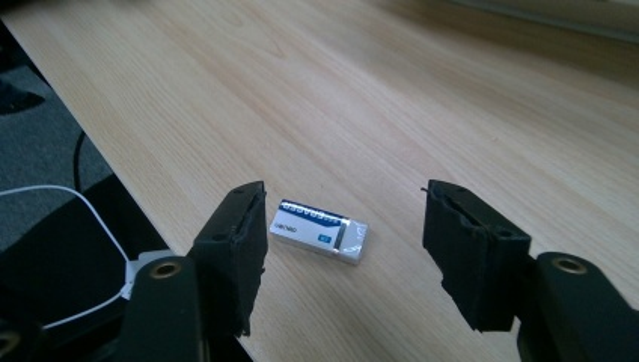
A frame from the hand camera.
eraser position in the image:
320,231
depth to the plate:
can't see any plate
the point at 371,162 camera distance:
173 mm
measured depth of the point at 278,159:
179 mm
